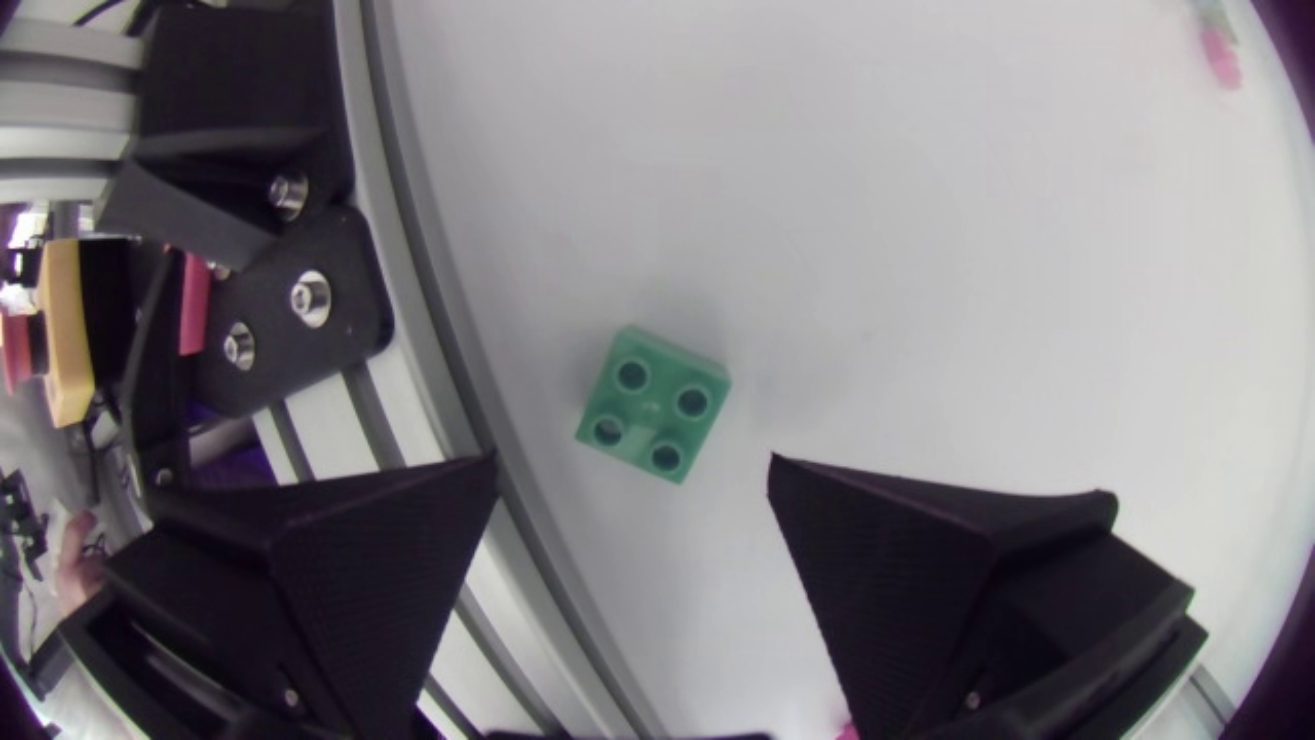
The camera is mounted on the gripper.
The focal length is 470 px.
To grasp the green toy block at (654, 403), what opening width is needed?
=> Around 3.1 cm, I'd say.
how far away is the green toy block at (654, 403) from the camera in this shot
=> 11.7 cm or so.
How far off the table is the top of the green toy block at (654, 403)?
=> It reaches 2.3 cm.
